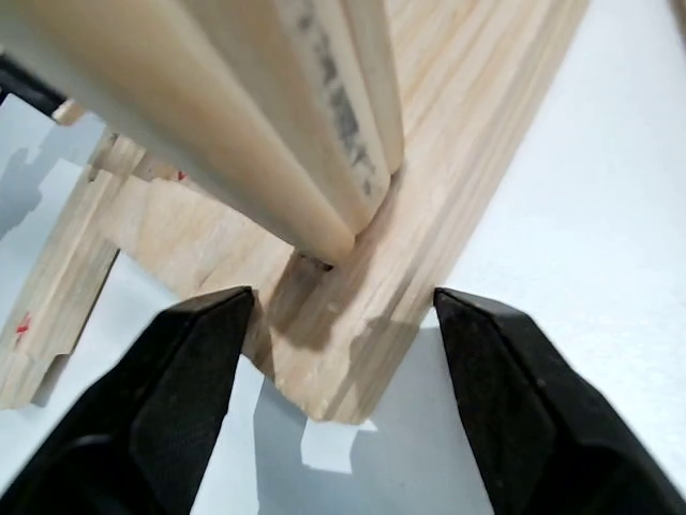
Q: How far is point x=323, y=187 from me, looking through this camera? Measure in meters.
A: From the viewpoint of this photo, point x=323, y=187 is 0.07 m away.
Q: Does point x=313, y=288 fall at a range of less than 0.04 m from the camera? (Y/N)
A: N
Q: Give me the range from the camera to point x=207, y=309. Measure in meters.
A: In this image, the depth of point x=207, y=309 is roughly 0.08 m.
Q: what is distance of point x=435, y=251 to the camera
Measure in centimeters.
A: In camera coordinates, point x=435, y=251 has a depth of 10 cm.
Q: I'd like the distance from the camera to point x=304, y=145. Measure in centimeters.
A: From the lens, point x=304, y=145 is about 6 cm away.
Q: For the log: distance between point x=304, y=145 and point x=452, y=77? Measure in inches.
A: The distance of point x=304, y=145 from point x=452, y=77 is about 3 in.
